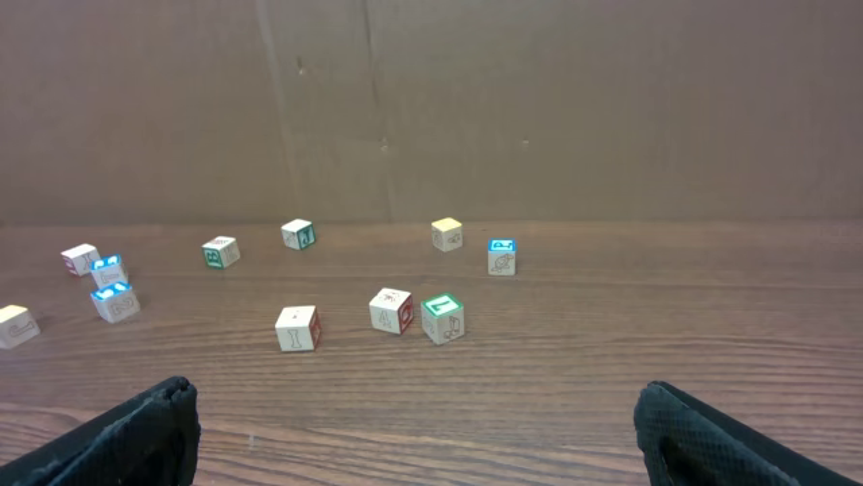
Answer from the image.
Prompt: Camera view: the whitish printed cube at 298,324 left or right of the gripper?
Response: left

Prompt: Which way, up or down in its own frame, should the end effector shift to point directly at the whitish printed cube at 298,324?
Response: down

